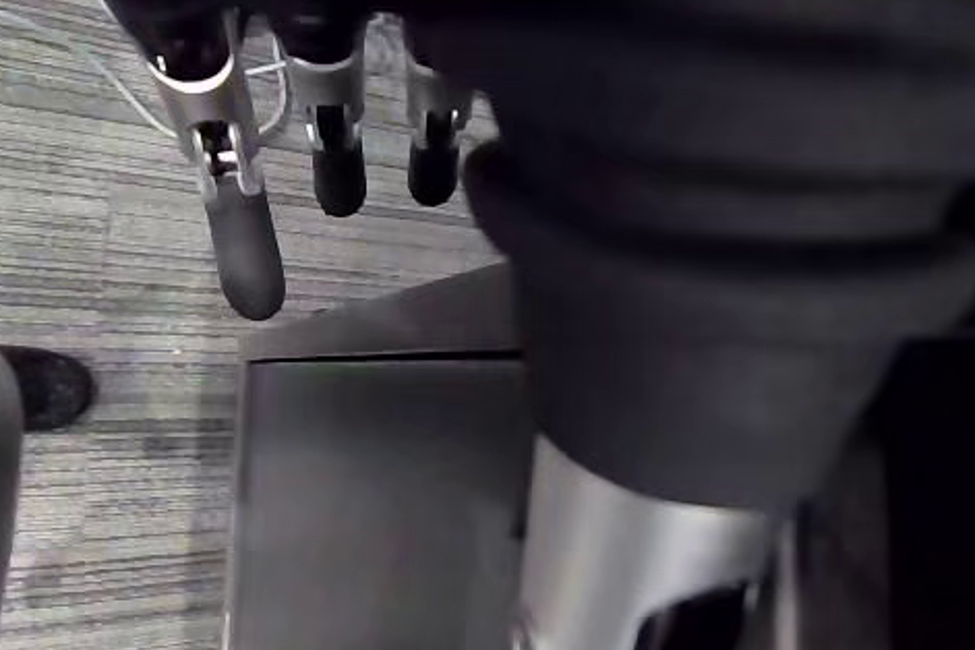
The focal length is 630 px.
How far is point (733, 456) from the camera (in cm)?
7.0
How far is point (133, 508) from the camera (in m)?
0.533
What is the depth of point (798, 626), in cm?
8.8
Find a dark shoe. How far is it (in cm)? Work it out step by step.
Pixel: (56, 388)
Opposite edges: (41, 349), (66, 424)
Apparent size = √((66 - 41)² + (424 - 349)²) = 79 px
Real size ≈ 6.4 cm
Distance = focal length · real size / apparent size = 630 · 6.4 / 79 = 51.0 cm
